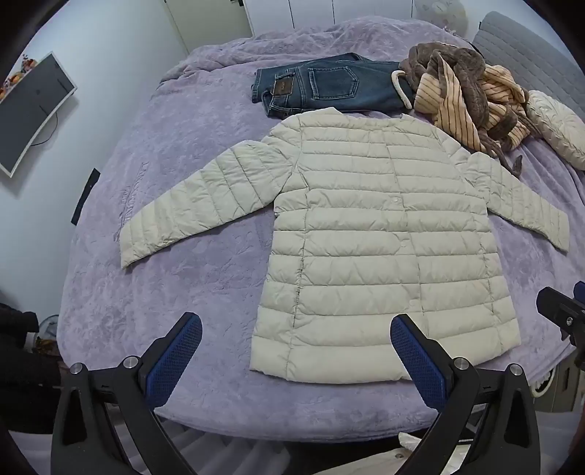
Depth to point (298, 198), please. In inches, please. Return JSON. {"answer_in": 15}
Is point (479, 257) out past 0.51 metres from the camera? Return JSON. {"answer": false}
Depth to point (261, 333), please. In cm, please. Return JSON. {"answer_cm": 30}
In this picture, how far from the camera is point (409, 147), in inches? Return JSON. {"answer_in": 16}
